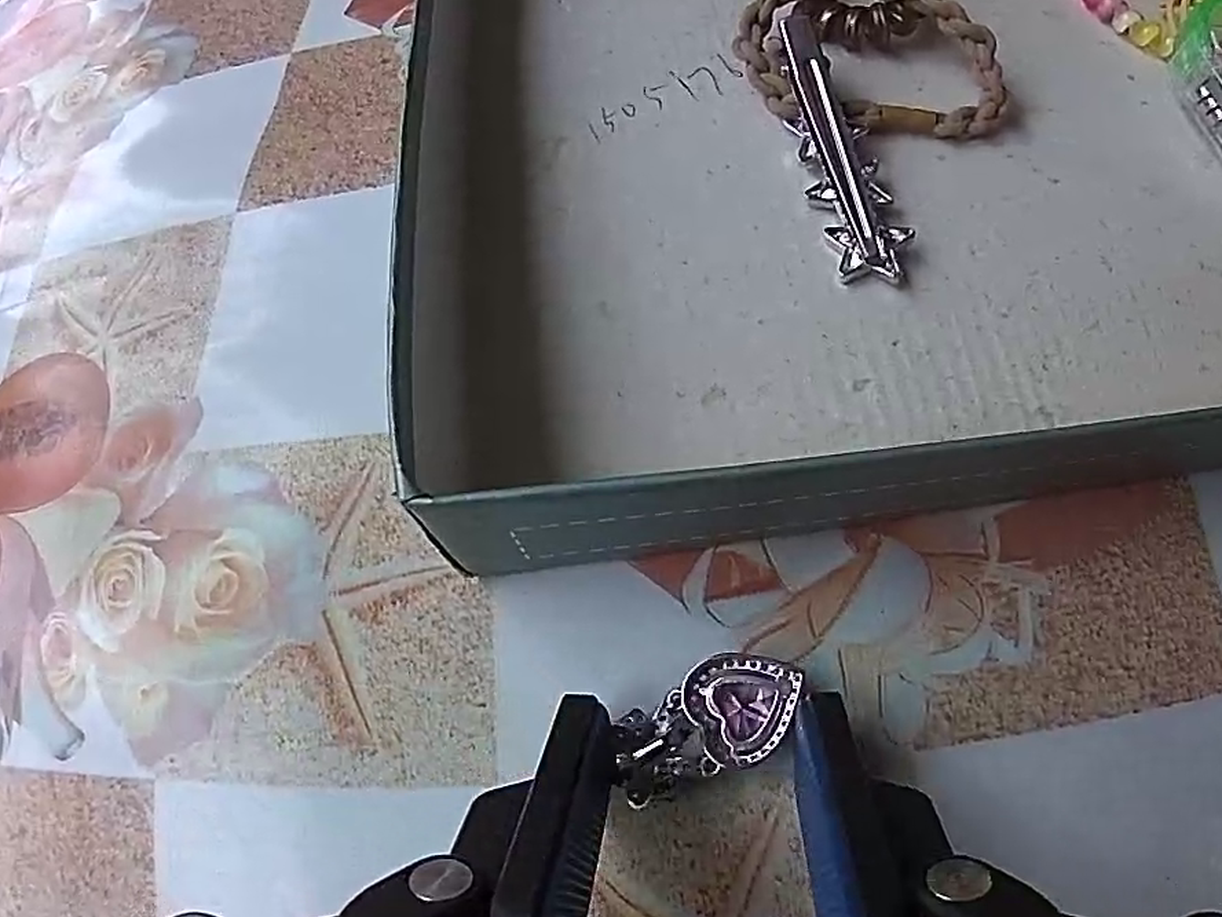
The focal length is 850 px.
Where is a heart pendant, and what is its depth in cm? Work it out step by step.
Pixel: (743, 713)
Edges: (690, 670), (727, 770)
Size in the image = sqrt((727 - 690)**2 + (770 - 670)**2) = 107 px
Real size ~ 1.6 cm
Distance = focal length * real size / size in the image = 850 * 1.6 / 107 = 12.7 cm
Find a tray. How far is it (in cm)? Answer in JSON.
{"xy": [997, 351], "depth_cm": 15.4}
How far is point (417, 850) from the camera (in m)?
0.12
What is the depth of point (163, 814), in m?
0.12
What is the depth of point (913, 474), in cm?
11.9
